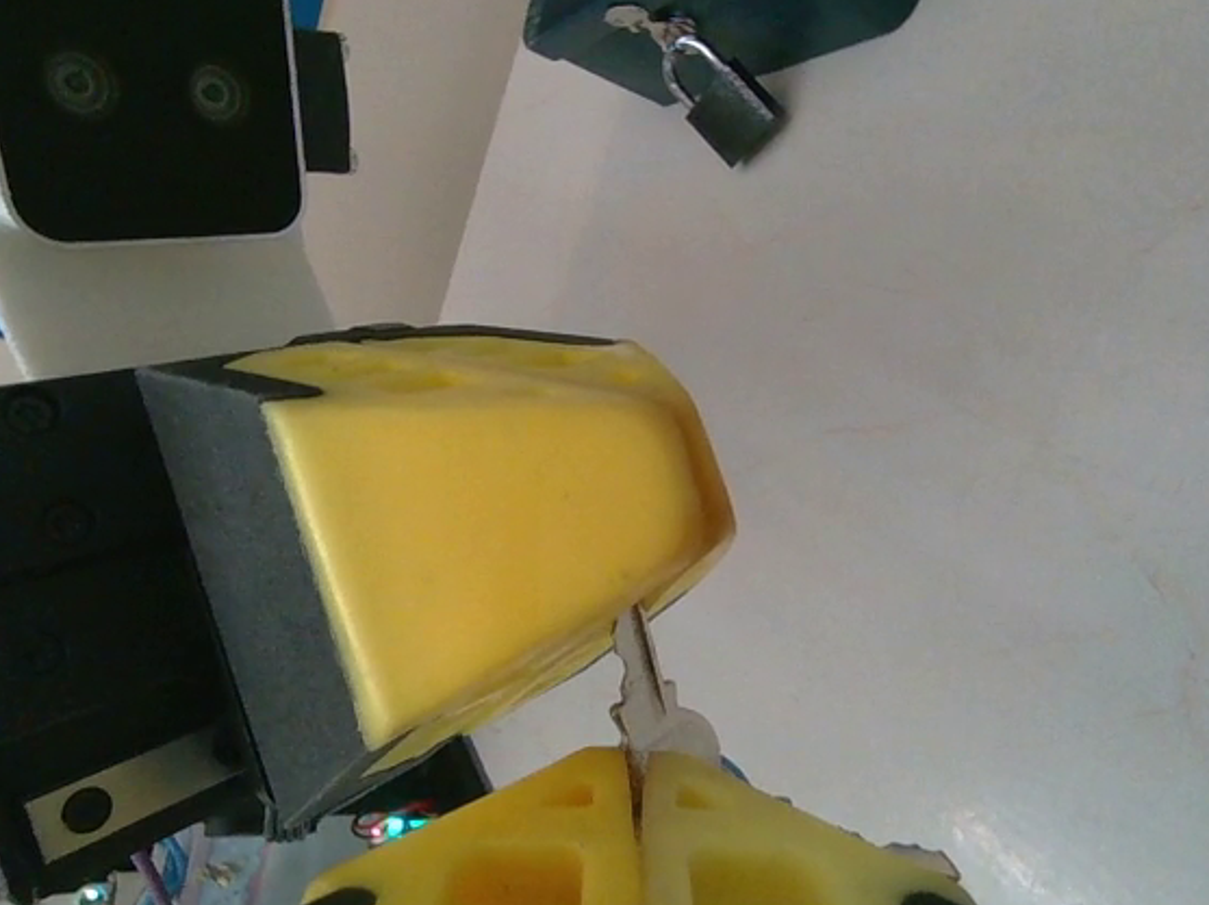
From this vantage point, how far off is the key located at (654, 723)?
3.7 inches

Does the padlock located at (734, 111) measure wider than 2.2 inches across? Yes or no?
No

how long is the padlock located at (734, 111)
2.2 inches

What is the distance between the key located at (654, 723) and the padlock located at (734, 111), measured point to point?
11.6 inches

Depth estimate for the padlock located at (734, 111), please.
12.9 inches

